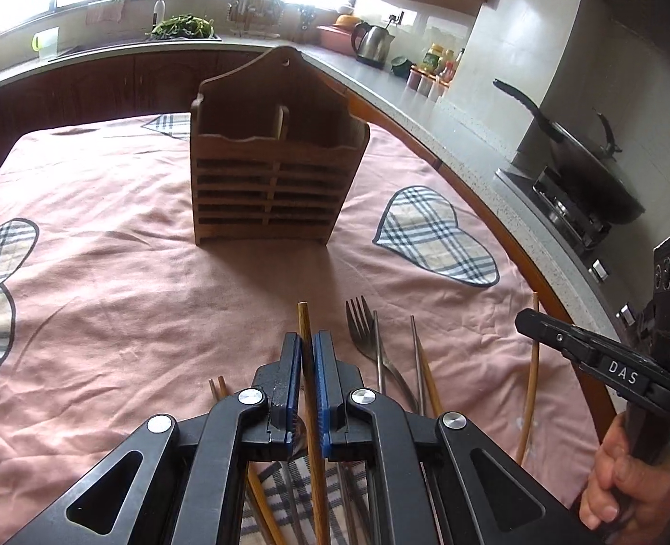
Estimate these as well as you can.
kitchen counter pixel ... (462, 142)
the kettle camera distance ... 110.5 centimetres.
the spot at pixel (503, 339) observed depth ... 29.7 centimetres.
the spot at pixel (435, 36) camera distance ... 100.2 centimetres.
slatted wooden utensil holder position in the image ... (270, 180)
